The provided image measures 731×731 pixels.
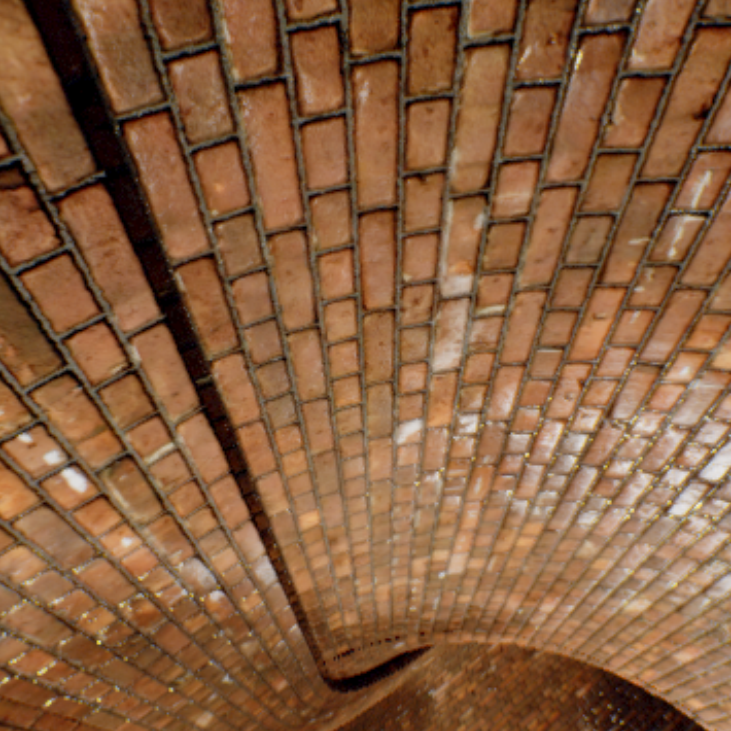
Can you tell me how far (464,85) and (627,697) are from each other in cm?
912

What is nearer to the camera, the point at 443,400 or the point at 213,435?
the point at 213,435

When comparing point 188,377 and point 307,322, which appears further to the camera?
point 307,322

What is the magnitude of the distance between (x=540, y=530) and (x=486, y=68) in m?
2.22

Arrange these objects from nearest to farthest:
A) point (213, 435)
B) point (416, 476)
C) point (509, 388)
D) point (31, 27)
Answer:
1. point (31, 27)
2. point (213, 435)
3. point (509, 388)
4. point (416, 476)

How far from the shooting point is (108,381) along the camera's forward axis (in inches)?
46.7

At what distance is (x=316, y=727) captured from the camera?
5.29 metres

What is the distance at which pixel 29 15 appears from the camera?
0.72 metres

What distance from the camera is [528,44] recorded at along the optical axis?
107 centimetres

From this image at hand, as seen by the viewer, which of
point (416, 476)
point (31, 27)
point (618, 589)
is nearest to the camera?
point (31, 27)

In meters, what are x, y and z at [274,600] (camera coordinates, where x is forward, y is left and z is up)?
(2.57, 0.36, -0.92)

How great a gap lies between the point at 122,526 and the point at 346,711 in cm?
492

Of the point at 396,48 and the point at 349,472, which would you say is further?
the point at 349,472

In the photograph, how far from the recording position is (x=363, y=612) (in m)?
3.70

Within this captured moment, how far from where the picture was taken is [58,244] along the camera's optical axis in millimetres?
936

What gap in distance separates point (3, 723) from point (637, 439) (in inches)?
87.3

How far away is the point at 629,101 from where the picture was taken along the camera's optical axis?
3.87ft

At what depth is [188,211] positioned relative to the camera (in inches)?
45.3

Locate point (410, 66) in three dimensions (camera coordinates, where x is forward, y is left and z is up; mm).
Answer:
(1068, -72, 482)

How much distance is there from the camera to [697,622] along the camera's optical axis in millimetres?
3256

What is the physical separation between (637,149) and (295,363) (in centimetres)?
88

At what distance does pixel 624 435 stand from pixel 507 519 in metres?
0.80

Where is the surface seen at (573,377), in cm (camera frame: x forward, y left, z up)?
(190, -59, -4)
